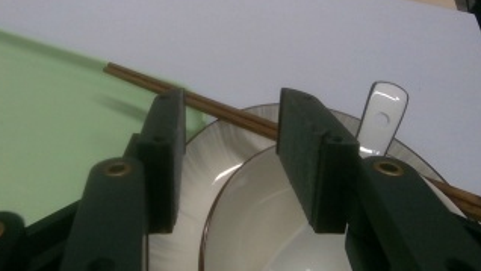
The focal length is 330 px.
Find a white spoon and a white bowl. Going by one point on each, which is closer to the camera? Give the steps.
White spoon: pixel (381, 109), depth: about 15.1 cm
White bowl: pixel (260, 227), depth: about 17.6 cm
Depths: 15.1 < 17.6
Answer: white spoon
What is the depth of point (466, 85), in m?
0.281
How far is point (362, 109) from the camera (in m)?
0.257
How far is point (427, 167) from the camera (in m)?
0.193
